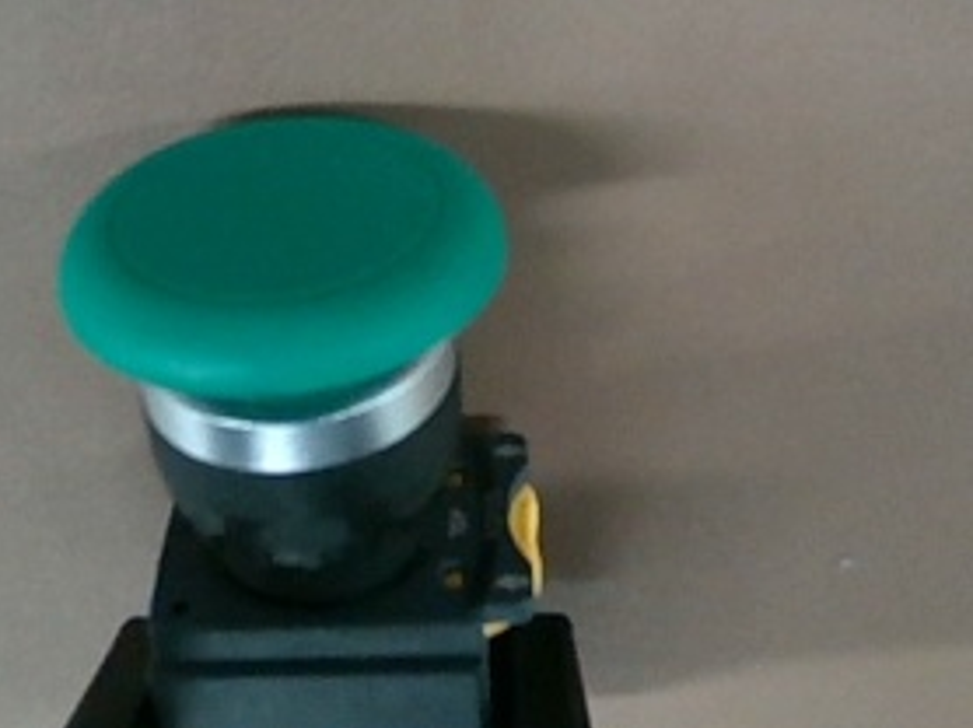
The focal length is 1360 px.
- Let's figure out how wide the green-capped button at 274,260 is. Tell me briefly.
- I'd say 37 millimetres.
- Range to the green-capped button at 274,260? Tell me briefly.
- Around 111 millimetres.
